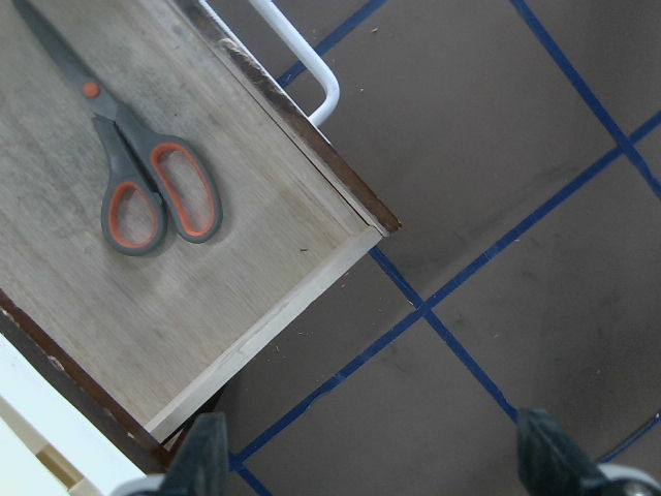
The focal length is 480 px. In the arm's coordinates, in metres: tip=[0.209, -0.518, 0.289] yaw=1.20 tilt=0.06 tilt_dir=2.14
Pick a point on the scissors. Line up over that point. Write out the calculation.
Scissors: pixel (138, 152)
Spot straight below the gripper: (337, 293)
Gap right in the picture ≈ -0.129 m
Gap up in the picture ≈ 0.114 m
Picture right, in the arm's axes = (cos(yaw), sin(yaw)) = (cos(1.20), sin(1.20)) = (0.362, 0.932)
Picture up, in the arm's axes = (-sin(yaw), cos(yaw)) = (-0.932, 0.362)
Move = gap right * picture right + gap up * picture up = -0.129 * (0.362, 0.932) + 0.114 * (-0.932, 0.362) = (-0.153, -0.079) m
New position = tip + move = (0.209, -0.518) + (-0.153, -0.079) = (0.056, -0.597) m
Length of the move = sqrt((-0.153)^2 + (-0.079)^2) = 0.172 m
Lined up before moving (within 0.02 m)? 0.172 >= 0.02, so no
